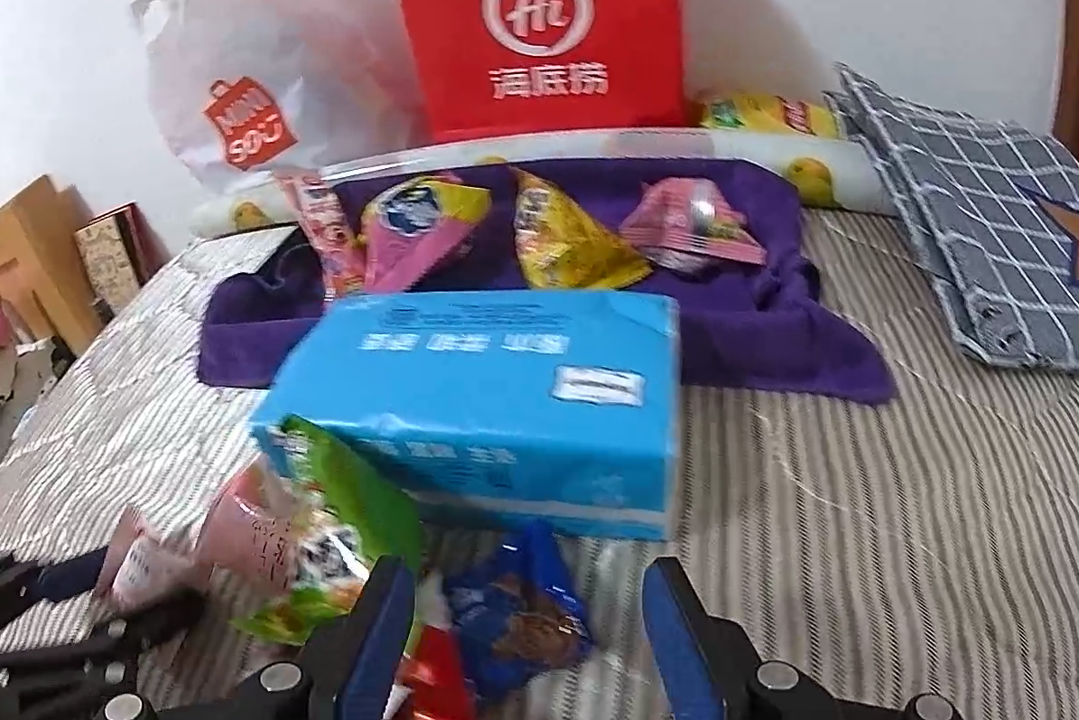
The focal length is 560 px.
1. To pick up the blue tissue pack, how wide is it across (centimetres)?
About 9.3 centimeters.
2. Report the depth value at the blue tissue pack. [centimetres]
About 17.8 centimeters.
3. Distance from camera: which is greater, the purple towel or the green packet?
The purple towel.
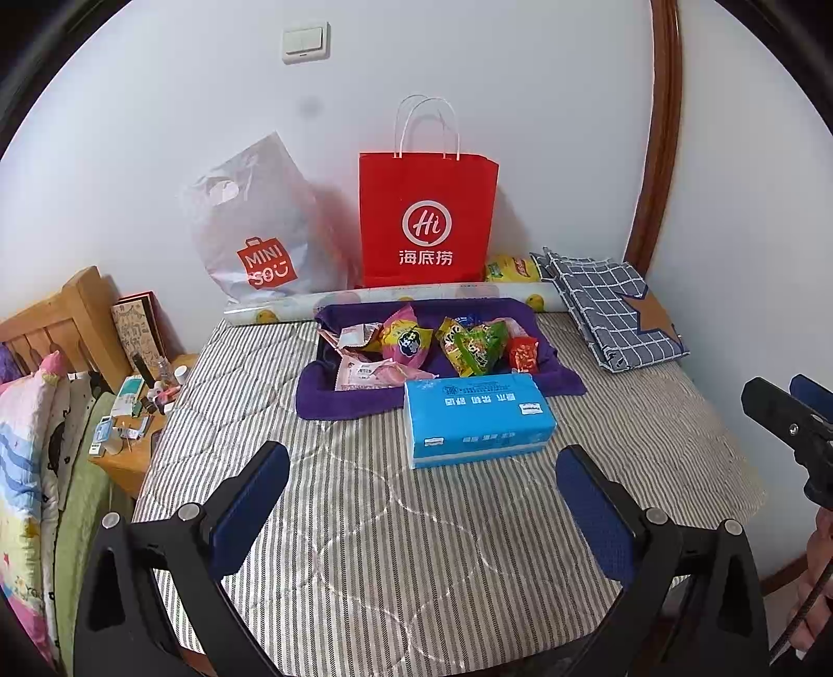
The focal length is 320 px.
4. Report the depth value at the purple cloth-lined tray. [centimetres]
About 36.6 centimeters.
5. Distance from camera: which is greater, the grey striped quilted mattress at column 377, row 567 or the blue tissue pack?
The blue tissue pack.
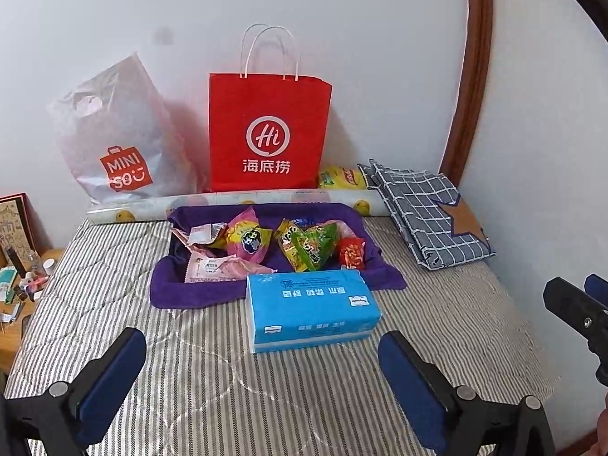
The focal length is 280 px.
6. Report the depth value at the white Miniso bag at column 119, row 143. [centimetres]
About 43.0 centimeters.
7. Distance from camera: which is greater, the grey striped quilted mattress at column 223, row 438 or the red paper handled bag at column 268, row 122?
The red paper handled bag.
